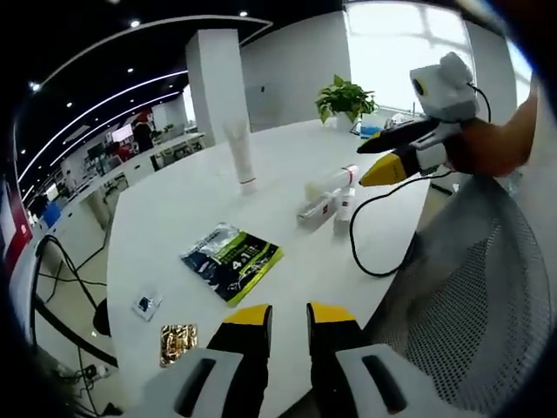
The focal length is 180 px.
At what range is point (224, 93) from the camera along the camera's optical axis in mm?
2164

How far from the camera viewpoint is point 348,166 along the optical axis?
1.416 ft

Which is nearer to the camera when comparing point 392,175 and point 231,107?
point 392,175

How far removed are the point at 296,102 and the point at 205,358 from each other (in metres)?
3.23

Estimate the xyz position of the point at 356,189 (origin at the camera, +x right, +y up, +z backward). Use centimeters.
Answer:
(16.8, 7.6, -42.0)

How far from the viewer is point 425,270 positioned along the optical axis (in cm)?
21.2

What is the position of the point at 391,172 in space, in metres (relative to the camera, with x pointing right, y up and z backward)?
(0.101, 0.047, -0.155)

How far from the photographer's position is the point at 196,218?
1.283ft

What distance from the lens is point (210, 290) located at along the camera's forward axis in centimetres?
23.6

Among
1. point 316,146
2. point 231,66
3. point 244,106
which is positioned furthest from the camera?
point 244,106

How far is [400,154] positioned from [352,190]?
22.3 centimetres

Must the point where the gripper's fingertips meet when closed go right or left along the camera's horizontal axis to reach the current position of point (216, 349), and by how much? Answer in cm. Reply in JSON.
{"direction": "left", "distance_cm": 2.8}

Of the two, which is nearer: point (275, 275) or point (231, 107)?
point (275, 275)

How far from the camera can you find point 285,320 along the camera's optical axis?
19.5 centimetres

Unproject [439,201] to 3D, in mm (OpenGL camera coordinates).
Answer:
(1831, 230, -1650)

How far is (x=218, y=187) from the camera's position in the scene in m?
0.51

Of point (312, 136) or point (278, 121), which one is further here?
point (278, 121)

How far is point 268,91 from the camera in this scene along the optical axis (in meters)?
2.73

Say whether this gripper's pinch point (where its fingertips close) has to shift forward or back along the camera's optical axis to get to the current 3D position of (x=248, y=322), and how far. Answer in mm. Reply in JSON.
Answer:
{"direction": "back", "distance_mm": 38}

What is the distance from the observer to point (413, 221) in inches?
11.96

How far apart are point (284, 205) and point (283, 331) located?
0.26 metres

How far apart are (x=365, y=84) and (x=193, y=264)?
2.75 m

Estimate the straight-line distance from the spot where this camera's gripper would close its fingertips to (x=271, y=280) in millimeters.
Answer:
126

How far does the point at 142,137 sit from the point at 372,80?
4.55m

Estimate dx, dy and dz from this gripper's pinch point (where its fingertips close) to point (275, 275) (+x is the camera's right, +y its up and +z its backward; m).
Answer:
(-0.014, -0.027, -0.127)

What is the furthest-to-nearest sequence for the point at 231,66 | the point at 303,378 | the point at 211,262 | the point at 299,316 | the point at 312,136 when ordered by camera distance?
1. the point at 231,66
2. the point at 312,136
3. the point at 211,262
4. the point at 299,316
5. the point at 303,378

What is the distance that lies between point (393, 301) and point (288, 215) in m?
0.24
